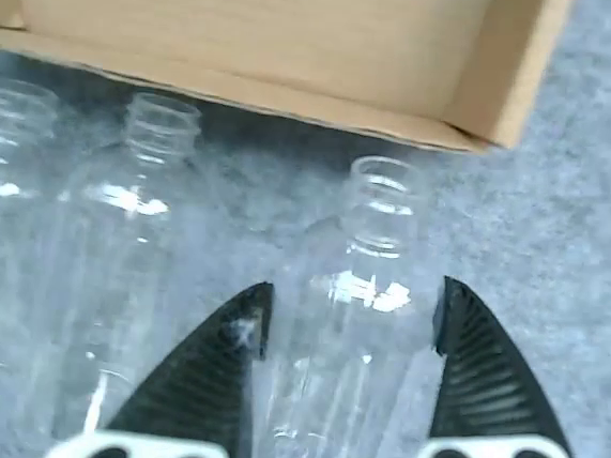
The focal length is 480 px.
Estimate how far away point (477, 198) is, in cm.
16.0
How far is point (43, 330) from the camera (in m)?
0.18
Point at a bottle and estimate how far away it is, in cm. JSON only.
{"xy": [134, 201], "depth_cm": 16.5}
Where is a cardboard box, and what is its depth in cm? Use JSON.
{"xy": [414, 46], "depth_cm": 14.7}
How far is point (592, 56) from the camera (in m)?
0.15
